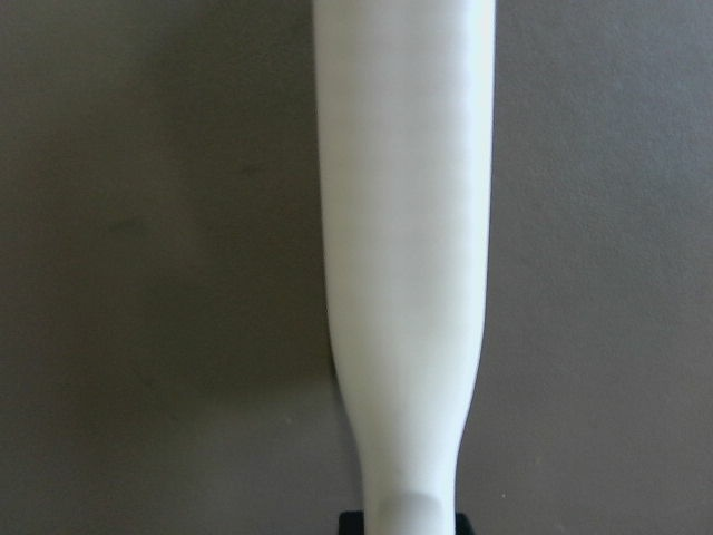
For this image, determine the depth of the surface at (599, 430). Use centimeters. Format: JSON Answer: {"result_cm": 18.9}
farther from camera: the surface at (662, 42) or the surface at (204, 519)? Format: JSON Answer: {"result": "surface at (204, 519)"}
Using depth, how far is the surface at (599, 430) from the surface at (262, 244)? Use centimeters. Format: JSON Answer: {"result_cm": 14.0}
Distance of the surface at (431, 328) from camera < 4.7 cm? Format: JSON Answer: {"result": false}
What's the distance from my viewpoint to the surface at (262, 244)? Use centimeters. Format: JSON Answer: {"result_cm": 18.0}
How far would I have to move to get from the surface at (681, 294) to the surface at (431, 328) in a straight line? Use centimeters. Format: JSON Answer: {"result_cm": 12.0}
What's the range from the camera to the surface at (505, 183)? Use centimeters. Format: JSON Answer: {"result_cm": 17.4}
